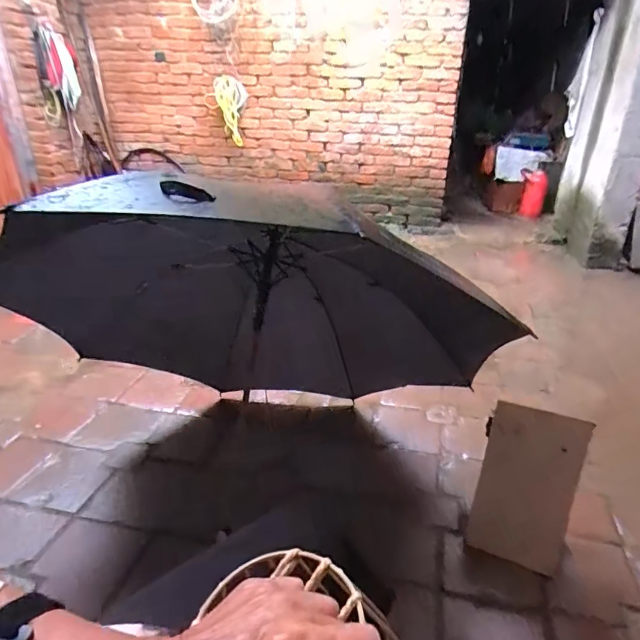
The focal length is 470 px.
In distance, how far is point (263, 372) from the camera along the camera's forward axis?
4.780 ft

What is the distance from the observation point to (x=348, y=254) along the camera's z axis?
1.030 meters

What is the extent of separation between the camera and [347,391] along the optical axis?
4.903 feet

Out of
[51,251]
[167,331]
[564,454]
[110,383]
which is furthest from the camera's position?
[110,383]

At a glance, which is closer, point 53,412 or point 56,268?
point 56,268

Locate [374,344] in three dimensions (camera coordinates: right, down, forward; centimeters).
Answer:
(15.4, 7.0, 130.1)

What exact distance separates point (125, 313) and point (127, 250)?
0.198 m

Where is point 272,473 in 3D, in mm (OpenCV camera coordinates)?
(-124, 409, 1237)

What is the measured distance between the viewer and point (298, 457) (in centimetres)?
127.6

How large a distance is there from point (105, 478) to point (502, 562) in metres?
0.951

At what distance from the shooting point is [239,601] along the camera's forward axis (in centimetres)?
27.3

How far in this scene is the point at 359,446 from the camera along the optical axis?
129.6 cm

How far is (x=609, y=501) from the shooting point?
1.120m

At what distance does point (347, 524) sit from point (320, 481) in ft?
0.459

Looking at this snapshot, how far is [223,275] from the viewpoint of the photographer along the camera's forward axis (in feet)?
3.763

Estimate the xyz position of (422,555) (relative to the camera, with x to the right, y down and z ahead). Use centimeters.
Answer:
(22.5, 51.4, 100.3)

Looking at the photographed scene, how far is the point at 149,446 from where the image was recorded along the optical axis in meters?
1.319

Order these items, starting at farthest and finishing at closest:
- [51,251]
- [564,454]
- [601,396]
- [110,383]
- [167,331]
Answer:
1. [110,383]
2. [601,396]
3. [167,331]
4. [51,251]
5. [564,454]

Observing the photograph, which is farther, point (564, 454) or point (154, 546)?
point (154, 546)

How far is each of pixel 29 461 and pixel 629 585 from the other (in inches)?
57.84

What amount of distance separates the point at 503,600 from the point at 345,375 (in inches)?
28.15

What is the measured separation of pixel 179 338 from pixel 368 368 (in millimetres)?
545

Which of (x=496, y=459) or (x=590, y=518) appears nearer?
(x=496, y=459)
